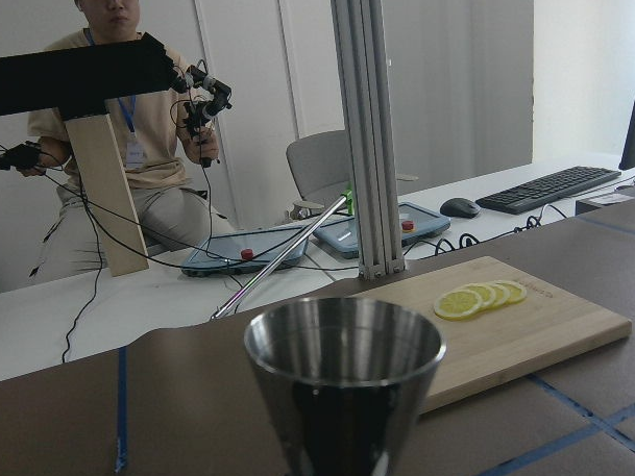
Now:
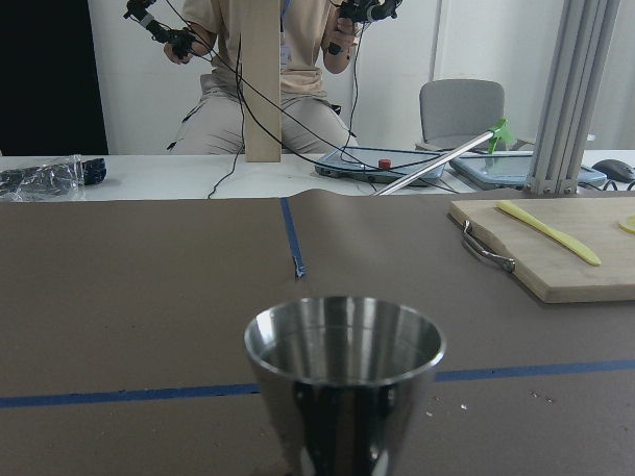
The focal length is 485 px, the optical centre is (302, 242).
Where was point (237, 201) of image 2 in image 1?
[71, 366]
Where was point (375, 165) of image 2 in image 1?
[238, 257]
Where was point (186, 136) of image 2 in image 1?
[47, 259]
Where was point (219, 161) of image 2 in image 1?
[83, 283]
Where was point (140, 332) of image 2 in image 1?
out of view
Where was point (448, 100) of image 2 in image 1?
[315, 155]
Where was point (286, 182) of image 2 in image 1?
[152, 295]
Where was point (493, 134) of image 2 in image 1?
[347, 198]
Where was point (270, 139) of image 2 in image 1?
[131, 252]
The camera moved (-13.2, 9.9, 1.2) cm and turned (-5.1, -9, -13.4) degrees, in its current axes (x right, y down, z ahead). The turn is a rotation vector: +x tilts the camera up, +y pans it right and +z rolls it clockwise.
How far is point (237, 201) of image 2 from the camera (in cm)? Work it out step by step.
Match in image 1: (71, 366)
Lens distortion: small
Without the rotation = (71, 366) rotated by (5.1, 9, 13.4) degrees = (145, 271)
Disparity in x = 145 - 237 = -92 px
Pixels from centre = 145 - 302 = -157 px
Depth = (focal length * move right - pixels from centre * move ahead) / disparity = (485 * (-13.2) - (-157) * 1.2) / (-92) = (-6402 - (-188.4)) / (-92) = -6213.6 / (-92) = 67.5 cm
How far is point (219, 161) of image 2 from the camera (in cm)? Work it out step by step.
Match in image 1: (83, 283)
Lens distortion: small
Without the rotation = (83, 283) rotated by (5.1, 9, 13.4) degrees = (170, 199)
Disparity in x = 170 - 219 = -49 px
Pixels from centre = 170 - 302 = -132 px
Depth = (focal length * move right - pixels from centre * move ahead) / disparity = (485 * (-13.2) - (-132) * 1.2) / (-49) = (-6402 - (-158.4)) / (-49) = -6243.6 / (-49) = 127.4 cm
